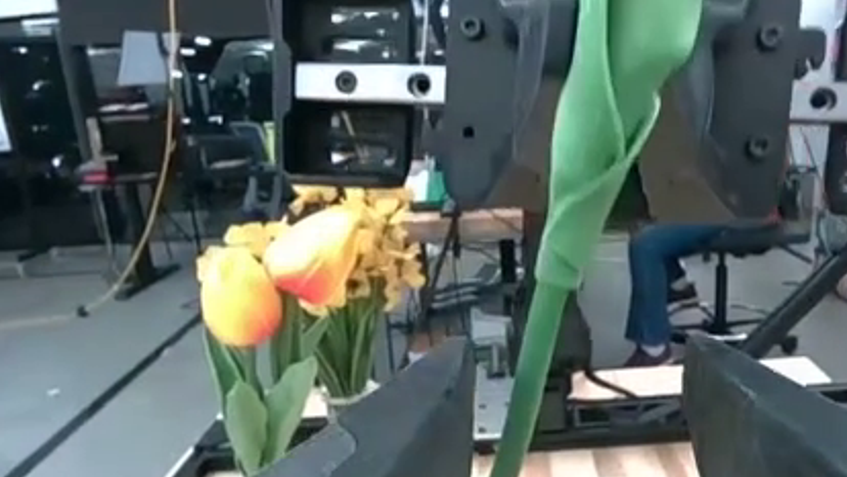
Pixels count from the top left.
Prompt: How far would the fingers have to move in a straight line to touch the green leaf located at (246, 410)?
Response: 24.3 centimeters in a straight line.

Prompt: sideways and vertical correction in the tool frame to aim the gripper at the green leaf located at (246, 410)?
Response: Move 13.6 centimeters to the left and 11.5 centimeters down.

